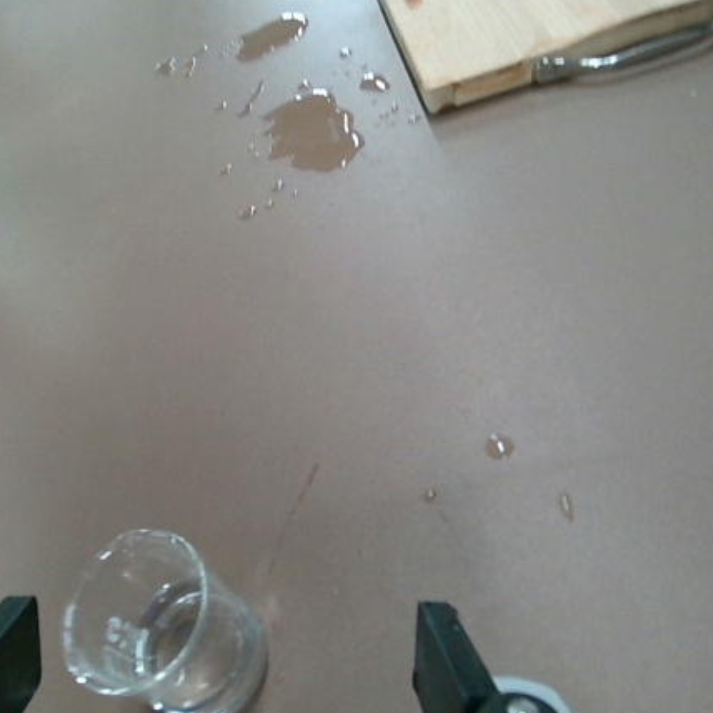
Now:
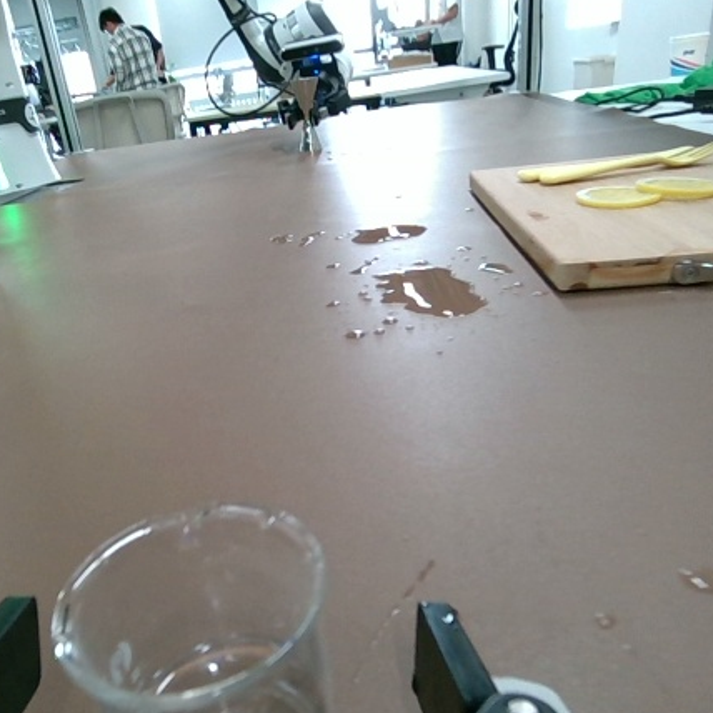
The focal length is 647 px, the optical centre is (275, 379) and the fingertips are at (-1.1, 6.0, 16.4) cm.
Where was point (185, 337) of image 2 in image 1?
[100, 242]
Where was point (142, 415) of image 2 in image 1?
[81, 351]
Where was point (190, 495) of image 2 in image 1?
[131, 436]
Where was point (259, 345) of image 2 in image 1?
[166, 243]
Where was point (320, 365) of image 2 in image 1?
[221, 262]
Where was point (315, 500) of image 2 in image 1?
[228, 421]
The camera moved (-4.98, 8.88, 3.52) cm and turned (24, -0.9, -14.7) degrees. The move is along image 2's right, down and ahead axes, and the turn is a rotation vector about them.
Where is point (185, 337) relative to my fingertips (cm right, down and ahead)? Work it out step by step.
Match in image 1: (100, 242)
Lens distortion: small
With the camera's turn undone = (100, 242) rotated by (-24, 0.9, 14.7) degrees = (118, 476)
Parallax in y = 476 - 337 = 139 px
Pixels from centre = 476 - 379 = 97 px
Depth = (focal length * move down - pixels from centre * move ahead) / parallax = (647 * 8.88 - 97 * 3.52) / 139 = (5745.36 - 341.44) / 139 = 5403.92 / 139 = 38.9 cm
Right of the camera = (x - centre x) * depth / focal length = (185 - 275) * 38.9 / 647 = -5.4 cm
Down from the camera = (y - centre y) * depth / focal length = (337 - 379) * 38.9 / 647 = -2.5 cm
From the fingertips = (right, down, depth) - fingertips = (-5.4, -2.5, 38.9) - (-1.1, 6.0, 16.4) = (-4.3, -8.5, 22.5) cm
Is that point where the fingertips would close? no
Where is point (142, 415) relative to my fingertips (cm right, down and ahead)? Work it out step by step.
Match in image 1: (81, 351)
Lens distortion: small
With the camera's turn undone = (81, 351) rotated by (-24, 0.9, 14.7) degrees = (60, 578)
Parallax in y = 578 - 415 = 163 px
Pixels from centre = 578 - 379 = 199 px
Depth = (focal length * move down - pixels from centre * move ahead) / parallax = (647 * 8.88 - 199 * 3.52) / 163 = (5745.36 - 700.48) / 163 = 5044.88 / 163 = 31.0 cm
Right of the camera = (x - centre x) * depth / focal length = (142 - 275) * 31.0 / 647 = -6.4 cm
Down from the camera = (y - centre y) * depth / focal length = (415 - 379) * 31.0 / 647 = 1.7 cm
From the fingertips = (right, down, depth) - fingertips = (-6.4, 1.7, 31.0) - (-1.1, 6.0, 16.4) = (-5.3, -4.3, 14.6) cm
Is that point where the fingertips would close? no
